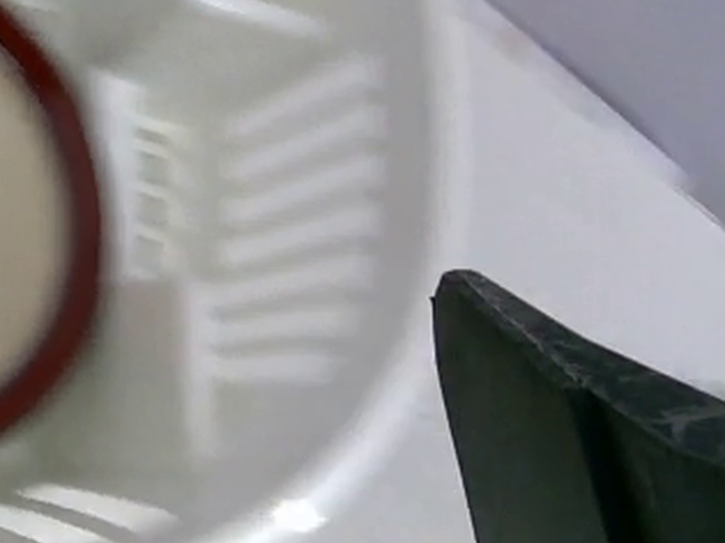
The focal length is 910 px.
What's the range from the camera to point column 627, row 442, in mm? 86
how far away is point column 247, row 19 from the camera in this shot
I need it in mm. 375
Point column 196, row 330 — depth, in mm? 328
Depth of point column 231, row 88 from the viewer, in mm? 425
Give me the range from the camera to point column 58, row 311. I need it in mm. 344
